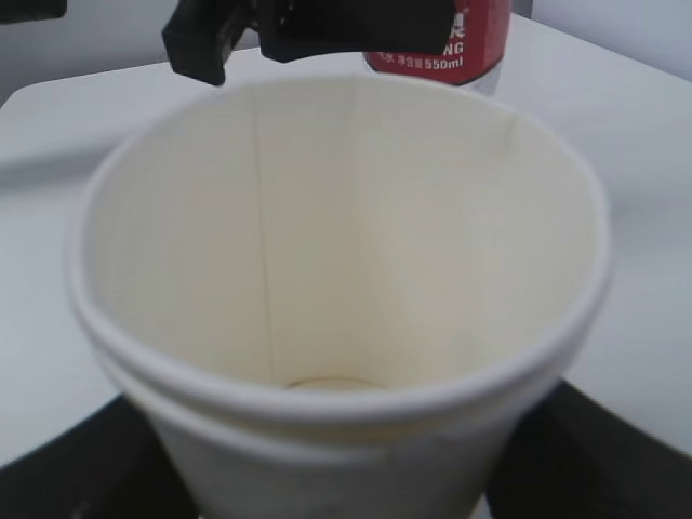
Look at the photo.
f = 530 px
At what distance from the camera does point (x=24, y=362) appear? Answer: about 25.0 cm
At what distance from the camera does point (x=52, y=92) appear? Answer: about 60.5 cm
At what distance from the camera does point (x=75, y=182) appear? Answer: about 40.6 cm
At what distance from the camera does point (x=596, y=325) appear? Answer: about 23.1 cm
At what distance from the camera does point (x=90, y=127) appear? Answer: about 50.3 cm
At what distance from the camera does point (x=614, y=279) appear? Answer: about 25.5 cm
